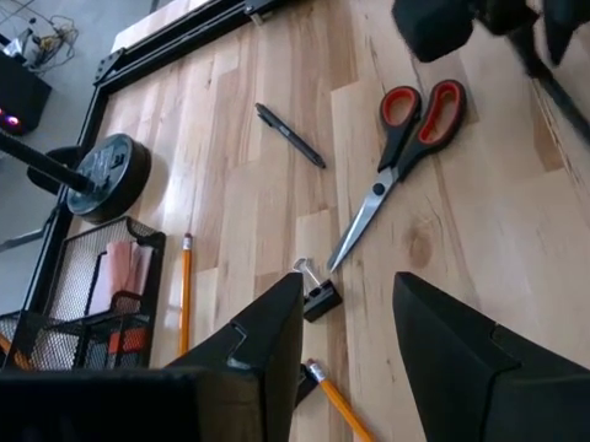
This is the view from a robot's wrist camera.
Question: what is distance between the surface at [154, 158] and the small black clip @ [320, 298]
Answer in cm. No need to be exact. Use a full sentence.
Answer: A straight line from the surface at [154, 158] to the small black clip @ [320, 298] would be 34cm long.

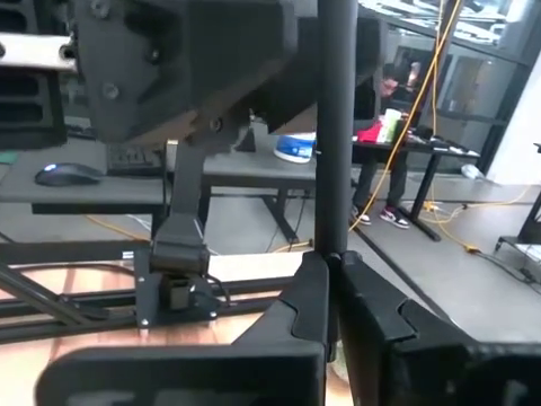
Question: what is distance between the thin black pen @ [333, 124] and the surface at [40, 299]
Answer in cm. No need to be exact. Use a full sentence.
Answer: A straight line from the thin black pen @ [333, 124] to the surface at [40, 299] would be 55cm long.

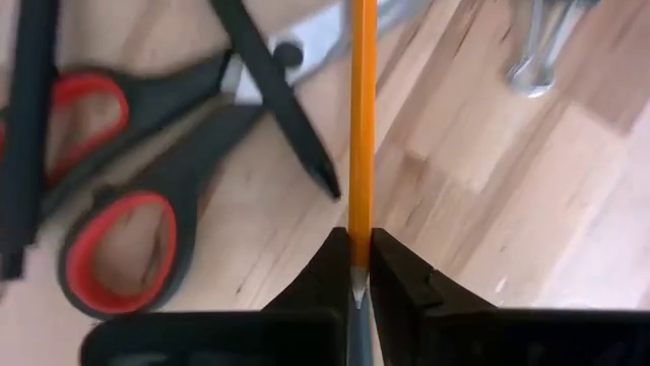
Question: what is distance between the surface at [54, 304] and the orange pencil @ [362, 121]
Answer in cm. No need to be exact. Use a full sentence.
Answer: A straight line from the surface at [54, 304] to the orange pencil @ [362, 121] would be 12cm long.

